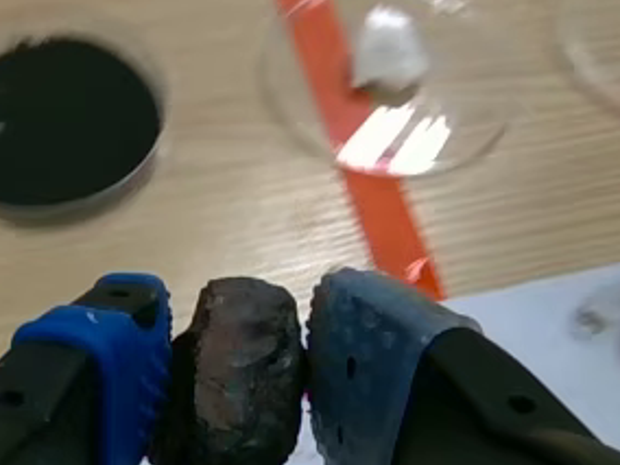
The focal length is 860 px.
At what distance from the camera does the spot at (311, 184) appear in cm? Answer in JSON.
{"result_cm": 29.9}
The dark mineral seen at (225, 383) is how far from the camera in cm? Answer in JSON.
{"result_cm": 13.3}
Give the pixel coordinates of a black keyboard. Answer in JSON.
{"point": null}
